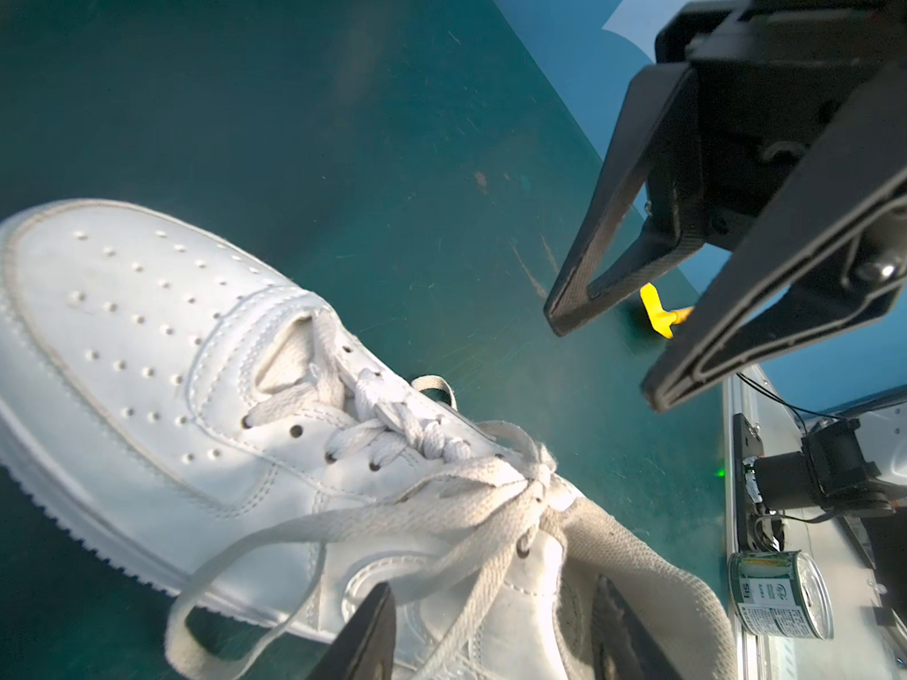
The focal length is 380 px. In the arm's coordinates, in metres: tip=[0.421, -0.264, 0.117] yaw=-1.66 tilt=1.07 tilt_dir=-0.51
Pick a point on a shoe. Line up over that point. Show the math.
Shoe: pixel (200, 423)
Going straight down, the gripper lands at: (442, 581)
Gap right in the image ≈ -0.067 m
Gap up in the image ≈ 0.042 m
Image right, in the arm's axes = (cos(yaw), sin(yaw)) = (cos(-1.66), sin(-1.66)) = (-0.089, -0.996)
Image up, in the arm's axes = (-sin(yaw), cos(yaw)) = (0.996, -0.089)
Move = gap right × image right + gap up × image up = -0.067 × (-0.089, -0.996) + 0.042 × (0.996, -0.089) = (0.048, 0.063) m
Goal = tip + move = (0.421, -0.264) + (0.048, 0.063) = (0.469, -0.201) m
Length of the move = √(0.048² + 0.063²) = 0.079 m
Lined up before moving (within 0.02 m)? 0.079 ≥ 0.02, so no
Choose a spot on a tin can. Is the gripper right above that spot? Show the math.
Tin can: pixel (778, 586)
Going straight down, the gripper lands at: (442, 581)
Gap right in the image ≈ 0.401 m
Gap up in the image ≈ -0.015 m
Image right, in the arm's axes = (cos(yaw), sin(yaw)) = (cos(-1.66), sin(-1.66)) = (-0.089, -0.996)
Image up, in the arm's axes = (-sin(yaw), cos(yaw)) = (0.996, -0.089)
Move = gap right × image right + gap up × image up = 0.401 × (-0.089, -0.996) + (-0.015) × (0.996, -0.089) = (-0.051, -0.398) m
Goal = tip + move = (0.421, -0.264) + (-0.051, -0.398) = (0.370, -0.662) m
Length of the move = √((-0.051)² + (-0.398)²) = 0.401 m
Lined up (within 0.02 m)? 0.401 ≥ 0.02, so no
